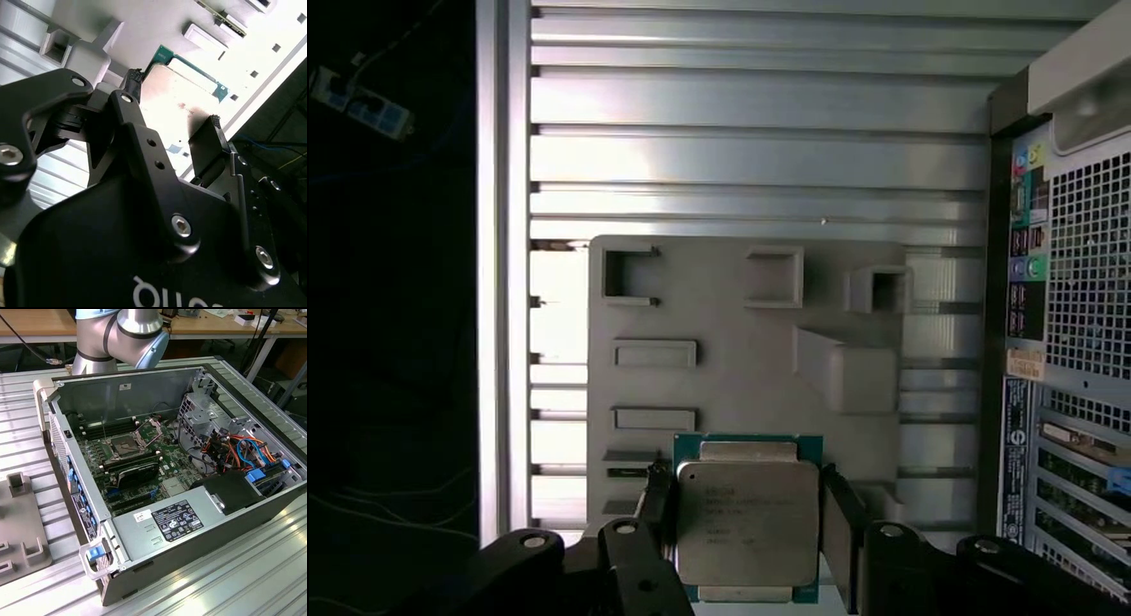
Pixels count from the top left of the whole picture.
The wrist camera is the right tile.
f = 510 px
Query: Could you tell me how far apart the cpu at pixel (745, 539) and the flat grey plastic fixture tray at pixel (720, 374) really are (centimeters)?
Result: about 20.5 centimeters
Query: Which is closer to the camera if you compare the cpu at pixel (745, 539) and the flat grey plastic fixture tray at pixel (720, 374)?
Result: the cpu
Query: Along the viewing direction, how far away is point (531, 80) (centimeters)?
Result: about 34.8 centimeters
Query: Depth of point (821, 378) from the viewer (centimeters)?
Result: about 24.1 centimeters
